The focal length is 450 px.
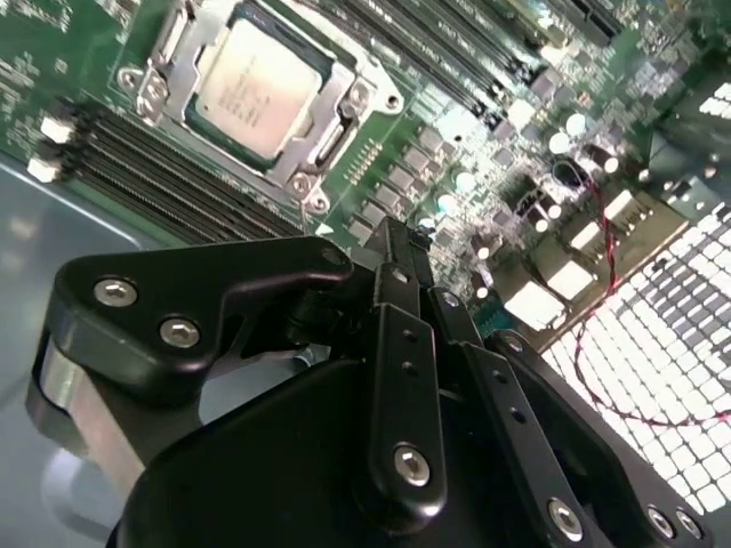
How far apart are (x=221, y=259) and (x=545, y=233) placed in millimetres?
170

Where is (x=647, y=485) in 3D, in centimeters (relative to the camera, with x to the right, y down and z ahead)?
(5.3, 4.0, 8.4)

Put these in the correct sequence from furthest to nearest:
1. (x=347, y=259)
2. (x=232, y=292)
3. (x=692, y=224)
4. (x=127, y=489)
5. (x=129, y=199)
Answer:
(x=129, y=199) → (x=692, y=224) → (x=347, y=259) → (x=232, y=292) → (x=127, y=489)

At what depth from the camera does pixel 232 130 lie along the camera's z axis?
187 millimetres

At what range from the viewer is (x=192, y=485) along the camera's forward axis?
0.055 metres

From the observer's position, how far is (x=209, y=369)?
0.070m

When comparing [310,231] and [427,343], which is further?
[310,231]

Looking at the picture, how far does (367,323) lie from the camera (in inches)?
3.96

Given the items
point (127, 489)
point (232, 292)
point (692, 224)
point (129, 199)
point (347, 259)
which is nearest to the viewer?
point (127, 489)

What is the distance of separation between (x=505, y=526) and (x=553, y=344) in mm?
149

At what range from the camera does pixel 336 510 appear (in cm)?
6.0

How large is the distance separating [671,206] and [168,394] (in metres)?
0.195

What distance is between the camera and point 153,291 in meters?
0.075

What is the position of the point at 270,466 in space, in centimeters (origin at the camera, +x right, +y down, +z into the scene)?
(-1.3, 2.7, 6.2)

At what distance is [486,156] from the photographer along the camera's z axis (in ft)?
0.650

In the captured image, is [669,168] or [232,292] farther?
[669,168]

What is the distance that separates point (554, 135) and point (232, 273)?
0.153m

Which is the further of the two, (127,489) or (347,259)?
(347,259)

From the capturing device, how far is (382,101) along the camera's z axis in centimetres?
18.6

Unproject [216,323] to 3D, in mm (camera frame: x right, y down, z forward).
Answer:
(-25, 9, 76)

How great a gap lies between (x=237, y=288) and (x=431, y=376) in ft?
0.132

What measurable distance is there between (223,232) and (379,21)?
116 millimetres

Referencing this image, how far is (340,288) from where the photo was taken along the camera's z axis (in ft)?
0.360
